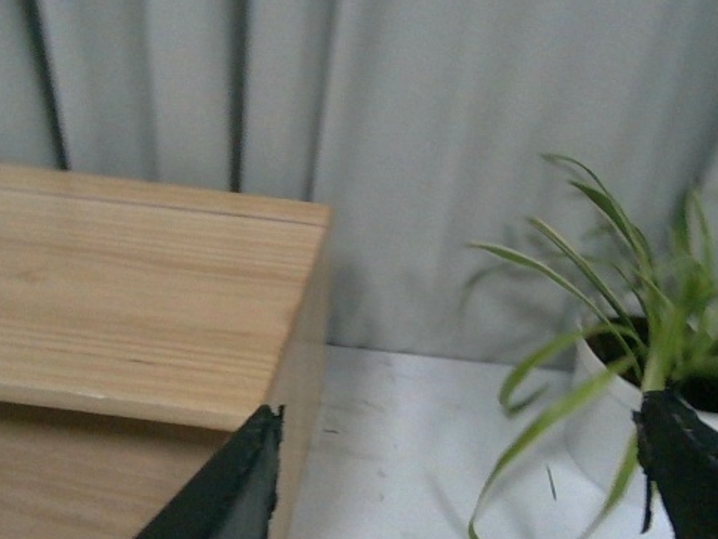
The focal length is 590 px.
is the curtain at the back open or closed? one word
Closed
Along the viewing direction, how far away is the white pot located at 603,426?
507mm.
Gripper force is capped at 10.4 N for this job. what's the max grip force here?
The grip force is capped at 10.4 N.
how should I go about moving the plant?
Grip it by the pot rather than the leaves, and keep it upright so the soil doesn't spill.
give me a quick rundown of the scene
A light wooden box-like piece sits on the left of a white surface, with a leafy green plant in a white pot on the right. A grey curtain hangs behind them, and two dark gripper fingers poke in from the bottom.
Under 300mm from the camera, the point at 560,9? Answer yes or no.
No.
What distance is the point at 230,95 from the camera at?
504mm.
